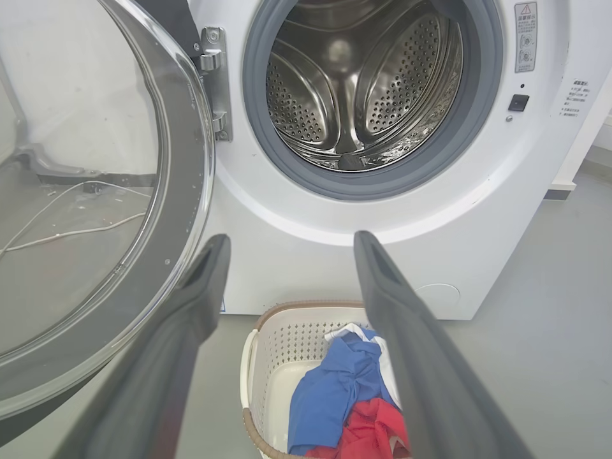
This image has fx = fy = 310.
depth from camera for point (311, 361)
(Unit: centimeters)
approximately 59.5 cm
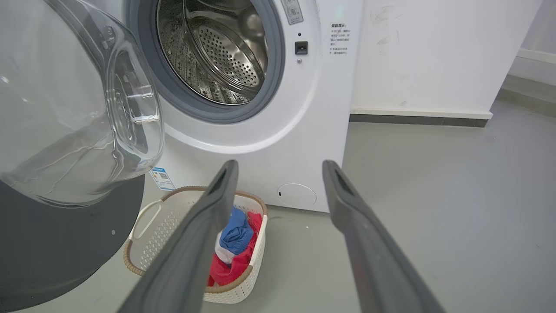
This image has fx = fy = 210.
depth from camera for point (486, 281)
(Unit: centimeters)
approximately 48.2 cm
